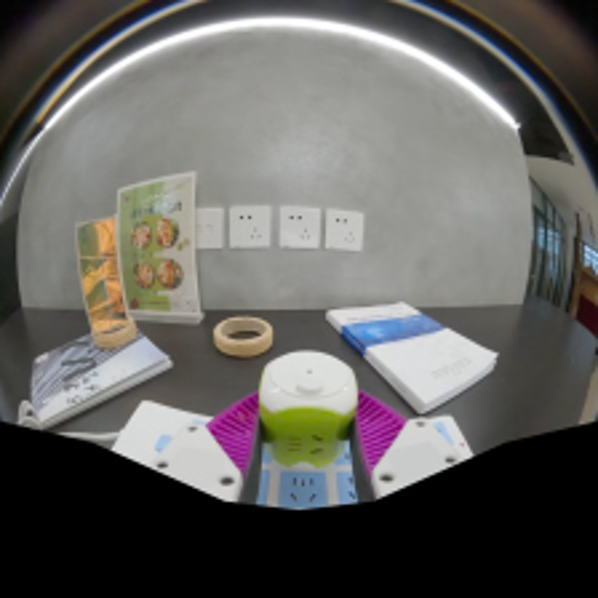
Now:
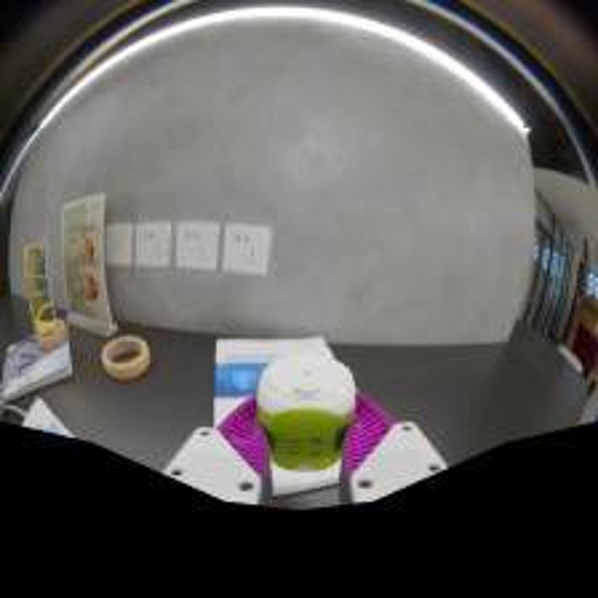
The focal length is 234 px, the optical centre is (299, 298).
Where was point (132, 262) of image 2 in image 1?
[224, 245]
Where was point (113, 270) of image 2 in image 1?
[200, 254]
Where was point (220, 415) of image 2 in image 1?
[381, 356]
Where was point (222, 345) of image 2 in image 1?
[336, 313]
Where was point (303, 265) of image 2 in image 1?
[387, 242]
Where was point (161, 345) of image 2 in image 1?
[270, 323]
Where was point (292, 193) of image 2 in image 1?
[376, 184]
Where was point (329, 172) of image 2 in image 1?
[400, 169]
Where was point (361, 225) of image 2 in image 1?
[424, 210]
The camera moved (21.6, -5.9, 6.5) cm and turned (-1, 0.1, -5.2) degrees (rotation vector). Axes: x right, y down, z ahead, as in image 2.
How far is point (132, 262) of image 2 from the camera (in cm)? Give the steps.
In image 1: (224, 245)
Lens distortion: too large to triangulate
Depth by eye ≈ 41.1 cm
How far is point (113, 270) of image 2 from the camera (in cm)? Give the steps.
In image 1: (200, 254)
Lens distortion: too large to triangulate
Depth by eye ≈ 41.1 cm
